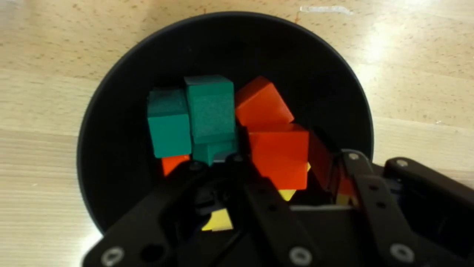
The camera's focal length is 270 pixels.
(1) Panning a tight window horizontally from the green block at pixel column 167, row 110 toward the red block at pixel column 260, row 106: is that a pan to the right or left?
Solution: Right.
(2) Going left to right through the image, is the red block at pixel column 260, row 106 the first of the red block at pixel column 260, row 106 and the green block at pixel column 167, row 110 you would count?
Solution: No.
